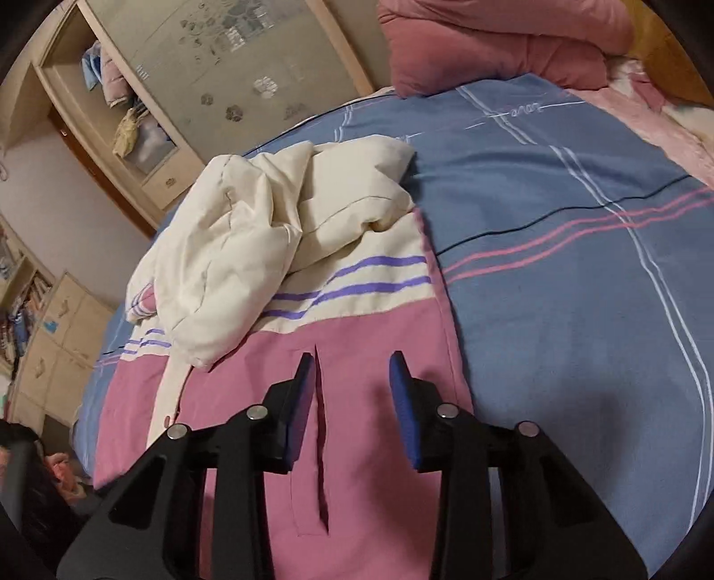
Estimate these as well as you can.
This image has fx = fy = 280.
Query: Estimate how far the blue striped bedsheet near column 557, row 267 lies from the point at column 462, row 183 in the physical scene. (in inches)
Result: 5.8in
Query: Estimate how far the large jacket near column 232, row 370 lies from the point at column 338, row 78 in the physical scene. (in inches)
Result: 37.1in
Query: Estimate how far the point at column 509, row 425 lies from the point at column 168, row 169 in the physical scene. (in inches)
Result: 58.9in
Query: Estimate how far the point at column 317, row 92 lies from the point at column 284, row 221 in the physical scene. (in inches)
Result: 32.7in
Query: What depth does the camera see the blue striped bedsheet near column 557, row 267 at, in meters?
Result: 0.161m
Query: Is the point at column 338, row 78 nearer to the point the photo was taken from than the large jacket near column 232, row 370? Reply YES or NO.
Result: NO
